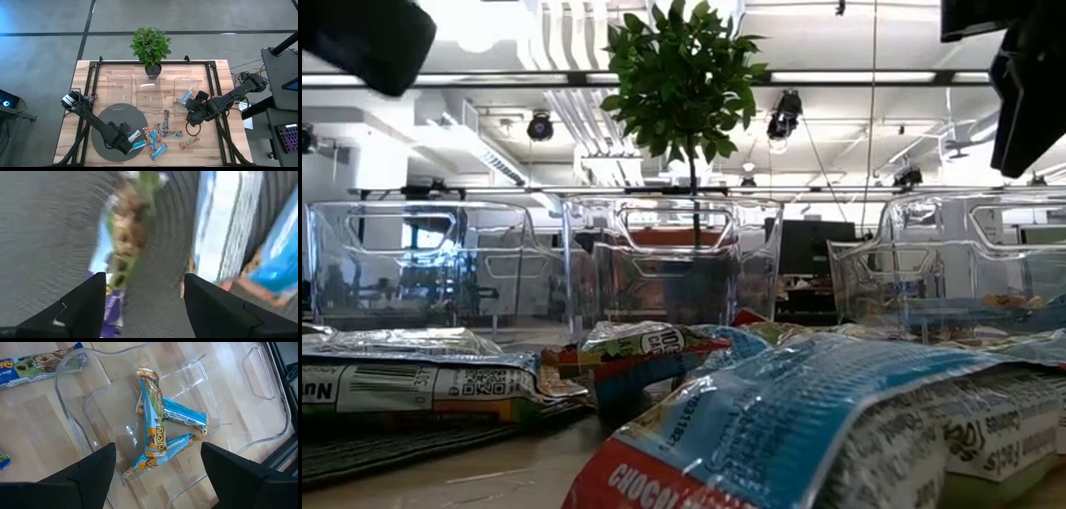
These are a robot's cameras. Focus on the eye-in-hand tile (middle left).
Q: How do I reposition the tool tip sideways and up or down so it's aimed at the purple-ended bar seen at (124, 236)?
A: Left: 10 mm, then up: 14 mm.
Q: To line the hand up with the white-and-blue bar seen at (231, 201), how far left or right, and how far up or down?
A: Right: 48 mm, then up: 36 mm.
